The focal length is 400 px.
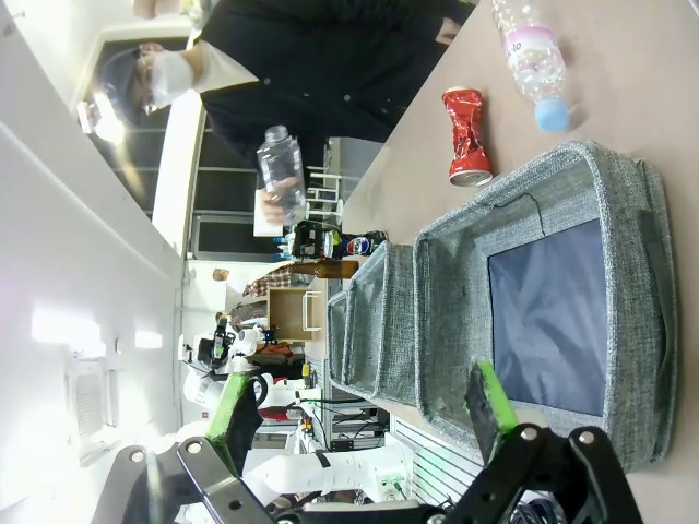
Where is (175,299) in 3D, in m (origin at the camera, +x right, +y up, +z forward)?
(-2.270, -0.389, 4.800)

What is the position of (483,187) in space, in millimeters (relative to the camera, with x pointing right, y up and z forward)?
(165, 103, 469)

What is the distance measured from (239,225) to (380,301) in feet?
16.522

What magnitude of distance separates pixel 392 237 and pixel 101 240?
9.727 ft

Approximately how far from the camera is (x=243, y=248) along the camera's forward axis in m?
5.443

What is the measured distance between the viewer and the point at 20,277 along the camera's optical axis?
5.809 ft

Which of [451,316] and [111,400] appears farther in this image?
[111,400]

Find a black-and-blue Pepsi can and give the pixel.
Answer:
(355, 243)

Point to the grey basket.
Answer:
[459,284]

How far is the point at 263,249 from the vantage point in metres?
5.496

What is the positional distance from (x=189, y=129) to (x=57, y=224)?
3.464 metres

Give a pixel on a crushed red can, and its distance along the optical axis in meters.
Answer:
(469,135), 0.442 meters

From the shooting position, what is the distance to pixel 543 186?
286 millimetres

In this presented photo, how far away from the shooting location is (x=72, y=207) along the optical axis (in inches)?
93.31

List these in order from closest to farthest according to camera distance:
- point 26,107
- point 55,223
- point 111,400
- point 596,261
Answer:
point 596,261, point 26,107, point 55,223, point 111,400

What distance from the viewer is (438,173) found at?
1.967 feet

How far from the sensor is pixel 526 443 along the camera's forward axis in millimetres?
94

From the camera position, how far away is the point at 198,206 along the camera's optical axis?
17.728 feet

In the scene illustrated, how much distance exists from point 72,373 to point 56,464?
26.92 inches

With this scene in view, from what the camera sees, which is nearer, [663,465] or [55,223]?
[663,465]
